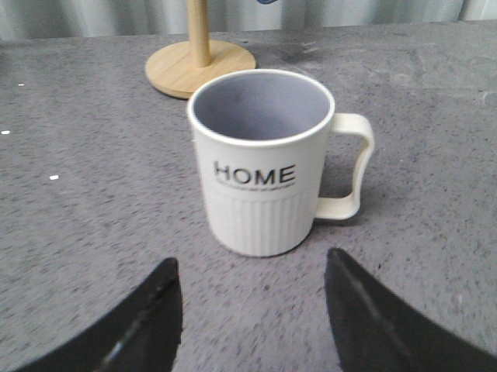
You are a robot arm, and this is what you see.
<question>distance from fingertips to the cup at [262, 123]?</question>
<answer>About 14.2 centimetres straight-line.</answer>
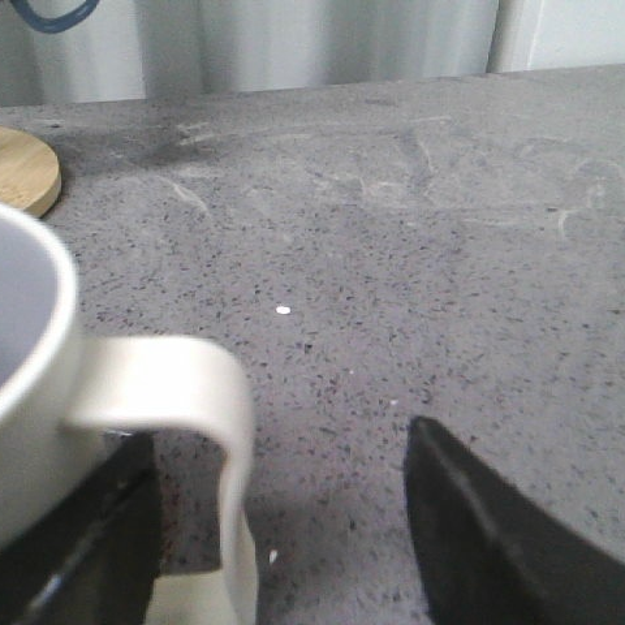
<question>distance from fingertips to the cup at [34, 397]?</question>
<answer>About 5.6 centimetres straight-line.</answer>
